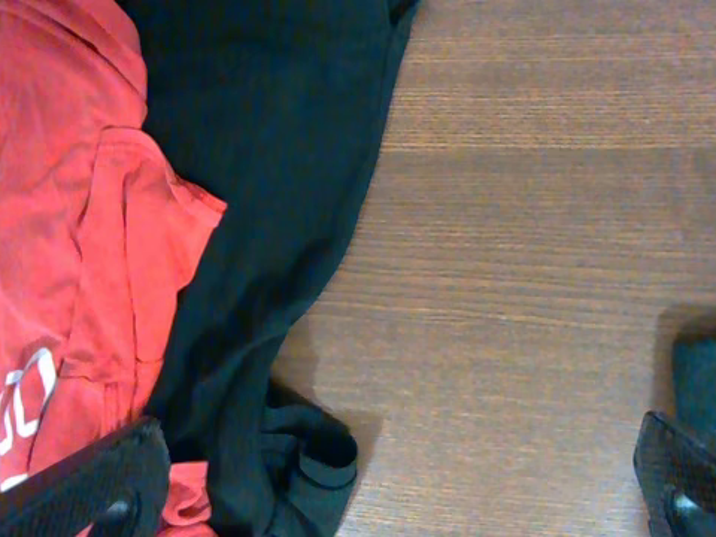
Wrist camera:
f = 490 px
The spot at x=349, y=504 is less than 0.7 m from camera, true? Yes.
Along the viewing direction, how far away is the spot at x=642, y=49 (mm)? Looks like 258 mm.
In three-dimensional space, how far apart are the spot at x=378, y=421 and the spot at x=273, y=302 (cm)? Close to 9.8 cm.
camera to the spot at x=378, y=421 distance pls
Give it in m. 0.302 m or so.
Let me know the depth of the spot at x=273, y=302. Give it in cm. Depth: 30.2 cm.
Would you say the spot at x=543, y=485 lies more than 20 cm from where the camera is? Yes.
